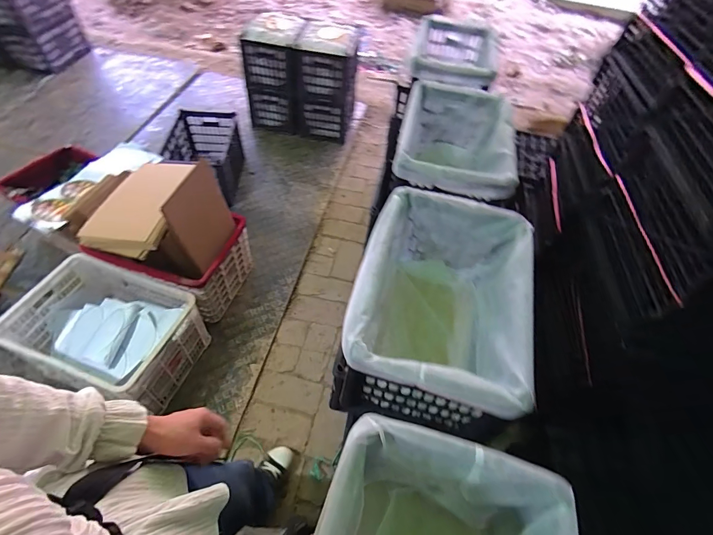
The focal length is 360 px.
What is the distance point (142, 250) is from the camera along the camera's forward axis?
1085 mm

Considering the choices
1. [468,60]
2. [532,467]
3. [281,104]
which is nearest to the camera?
[532,467]

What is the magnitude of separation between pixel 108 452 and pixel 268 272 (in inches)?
46.74

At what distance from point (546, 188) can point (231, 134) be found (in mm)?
1547

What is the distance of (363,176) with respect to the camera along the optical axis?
2073 mm

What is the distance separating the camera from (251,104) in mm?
2162

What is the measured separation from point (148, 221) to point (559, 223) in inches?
57.80

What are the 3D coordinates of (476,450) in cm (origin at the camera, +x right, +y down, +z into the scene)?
(17.1, 26.0, 51.4)

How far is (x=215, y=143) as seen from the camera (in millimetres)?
1946

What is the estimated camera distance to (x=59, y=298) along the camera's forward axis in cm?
123.4

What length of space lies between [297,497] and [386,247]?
0.891 meters

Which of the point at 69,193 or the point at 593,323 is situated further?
the point at 69,193

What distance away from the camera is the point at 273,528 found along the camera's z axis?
1075mm

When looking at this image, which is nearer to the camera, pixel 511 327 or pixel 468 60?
pixel 511 327

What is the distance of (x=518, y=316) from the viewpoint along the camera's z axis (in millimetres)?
673

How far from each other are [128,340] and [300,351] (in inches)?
22.77

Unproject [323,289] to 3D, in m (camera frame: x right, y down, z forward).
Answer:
(-0.143, 0.095, 1.580)

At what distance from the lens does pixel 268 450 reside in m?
1.157

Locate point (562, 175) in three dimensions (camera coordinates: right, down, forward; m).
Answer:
(0.780, -0.348, 1.365)

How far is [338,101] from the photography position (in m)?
2.069

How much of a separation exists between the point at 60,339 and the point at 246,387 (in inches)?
24.84

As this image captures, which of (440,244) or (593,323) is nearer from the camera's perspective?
(440,244)

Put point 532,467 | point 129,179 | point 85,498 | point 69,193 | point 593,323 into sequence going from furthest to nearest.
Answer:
1. point 69,193
2. point 129,179
3. point 593,323
4. point 532,467
5. point 85,498
